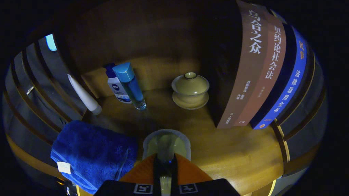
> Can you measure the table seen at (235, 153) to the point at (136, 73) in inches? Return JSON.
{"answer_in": 12.6}
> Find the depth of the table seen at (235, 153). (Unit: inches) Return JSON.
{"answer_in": 6.6}
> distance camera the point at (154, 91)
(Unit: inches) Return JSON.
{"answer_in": 13.1}
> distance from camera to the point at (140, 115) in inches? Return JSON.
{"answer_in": 10.6}
